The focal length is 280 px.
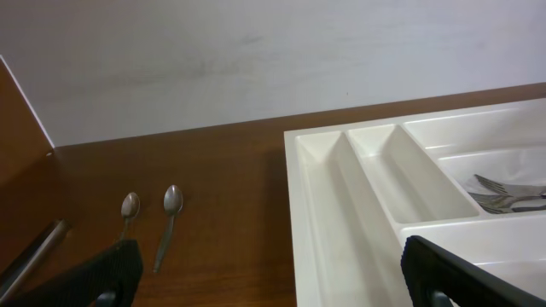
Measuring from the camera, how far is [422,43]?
55.6 centimetres

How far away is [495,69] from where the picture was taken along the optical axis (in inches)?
22.83

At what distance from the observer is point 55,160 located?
60.8 cm

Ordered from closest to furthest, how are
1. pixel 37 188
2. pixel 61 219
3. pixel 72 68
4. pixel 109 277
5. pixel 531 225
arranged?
1. pixel 109 277
2. pixel 531 225
3. pixel 61 219
4. pixel 37 188
5. pixel 72 68

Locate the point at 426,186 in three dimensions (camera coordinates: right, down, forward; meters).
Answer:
(0.187, 0.040, 0.340)

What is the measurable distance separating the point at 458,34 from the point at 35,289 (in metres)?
0.698

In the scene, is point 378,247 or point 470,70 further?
point 470,70

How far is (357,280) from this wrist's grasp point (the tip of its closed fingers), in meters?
0.210

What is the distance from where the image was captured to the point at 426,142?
0.432 metres

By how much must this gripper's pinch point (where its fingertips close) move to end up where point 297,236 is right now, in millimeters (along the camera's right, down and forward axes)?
(24, 47, 177)

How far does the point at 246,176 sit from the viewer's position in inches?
17.55

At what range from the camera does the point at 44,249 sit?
35.8cm

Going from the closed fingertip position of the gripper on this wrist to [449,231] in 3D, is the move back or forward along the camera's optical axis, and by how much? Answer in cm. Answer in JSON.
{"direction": "forward", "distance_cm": 14.8}

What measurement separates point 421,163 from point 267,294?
0.246 m

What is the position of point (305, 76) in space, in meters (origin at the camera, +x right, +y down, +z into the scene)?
(0.067, -0.166, 0.588)

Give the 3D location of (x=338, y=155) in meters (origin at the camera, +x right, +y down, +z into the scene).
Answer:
(0.099, 0.002, 0.428)

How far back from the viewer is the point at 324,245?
0.309 metres

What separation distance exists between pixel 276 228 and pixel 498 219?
0.220m

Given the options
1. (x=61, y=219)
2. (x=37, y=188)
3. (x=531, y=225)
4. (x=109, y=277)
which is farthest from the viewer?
(x=37, y=188)

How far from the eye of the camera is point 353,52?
56.5 centimetres

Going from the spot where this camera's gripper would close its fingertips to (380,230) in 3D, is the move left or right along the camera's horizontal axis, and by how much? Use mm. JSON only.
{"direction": "right", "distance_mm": 110}

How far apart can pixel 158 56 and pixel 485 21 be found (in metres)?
0.654

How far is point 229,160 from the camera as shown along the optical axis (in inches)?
19.55

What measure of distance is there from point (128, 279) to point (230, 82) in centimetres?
54.3

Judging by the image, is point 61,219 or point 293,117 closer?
point 61,219

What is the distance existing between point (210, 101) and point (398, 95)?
0.417 meters

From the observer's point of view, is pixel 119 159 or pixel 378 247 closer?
pixel 378 247
